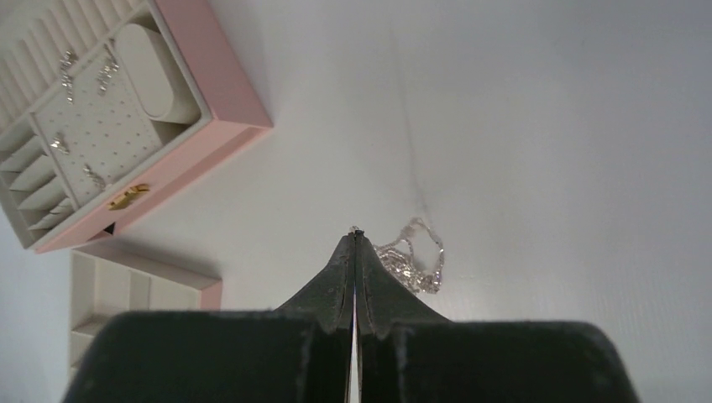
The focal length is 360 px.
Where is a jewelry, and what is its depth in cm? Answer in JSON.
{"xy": [110, 69], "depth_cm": 27.5}
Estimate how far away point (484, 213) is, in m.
0.29
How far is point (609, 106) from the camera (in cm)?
25.3
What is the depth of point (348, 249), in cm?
12.3
